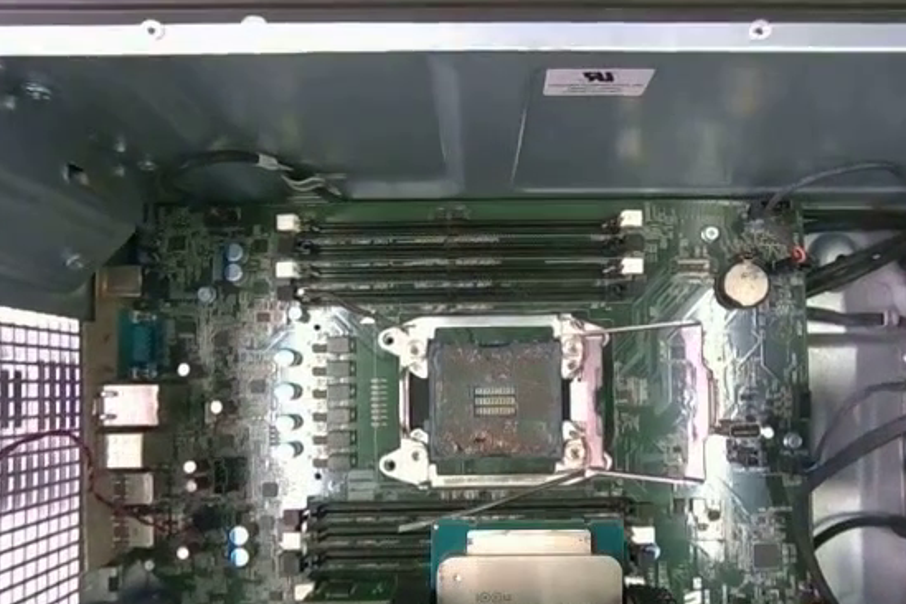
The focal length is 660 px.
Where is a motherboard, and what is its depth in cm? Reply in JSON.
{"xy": [347, 375], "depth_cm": 29.1}
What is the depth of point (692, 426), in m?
0.296
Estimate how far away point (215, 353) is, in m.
0.294
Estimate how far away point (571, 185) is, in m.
0.286
